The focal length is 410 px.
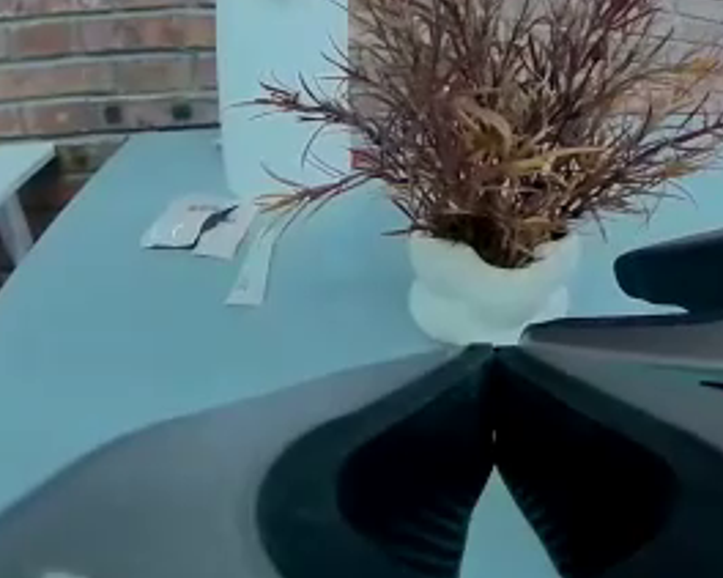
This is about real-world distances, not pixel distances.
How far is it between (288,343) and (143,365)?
0.294ft

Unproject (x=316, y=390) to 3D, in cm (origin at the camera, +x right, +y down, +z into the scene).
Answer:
(-1.0, 2.2, 9.5)

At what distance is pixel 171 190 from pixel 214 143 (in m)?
0.131

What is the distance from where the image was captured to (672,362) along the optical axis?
3.11 inches

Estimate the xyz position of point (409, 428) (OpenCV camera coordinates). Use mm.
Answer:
(8, 27, 83)

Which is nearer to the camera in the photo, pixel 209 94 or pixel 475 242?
pixel 475 242

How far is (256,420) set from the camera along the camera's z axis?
8.4 centimetres

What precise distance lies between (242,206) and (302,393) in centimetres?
33.9

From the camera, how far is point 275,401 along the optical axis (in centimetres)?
9.2

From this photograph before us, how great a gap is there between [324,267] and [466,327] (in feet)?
0.447

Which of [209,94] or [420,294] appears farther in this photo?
[209,94]

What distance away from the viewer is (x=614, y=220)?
36.4cm

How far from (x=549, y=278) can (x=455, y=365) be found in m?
0.134

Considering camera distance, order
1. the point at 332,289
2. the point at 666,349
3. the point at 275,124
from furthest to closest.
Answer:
the point at 275,124
the point at 332,289
the point at 666,349

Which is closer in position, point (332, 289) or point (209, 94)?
point (332, 289)

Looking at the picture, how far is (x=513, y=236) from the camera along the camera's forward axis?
18.5 cm

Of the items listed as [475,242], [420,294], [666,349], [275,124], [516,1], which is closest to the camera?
[666,349]

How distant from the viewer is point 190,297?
31.0 centimetres

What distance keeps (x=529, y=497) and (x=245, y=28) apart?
0.380 m

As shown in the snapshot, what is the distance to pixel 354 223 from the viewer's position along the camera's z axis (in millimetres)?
379

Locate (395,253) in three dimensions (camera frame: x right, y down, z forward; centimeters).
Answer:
(2.7, -2.8, 34.2)

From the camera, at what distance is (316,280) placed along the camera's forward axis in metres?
0.322

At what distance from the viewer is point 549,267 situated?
205 mm
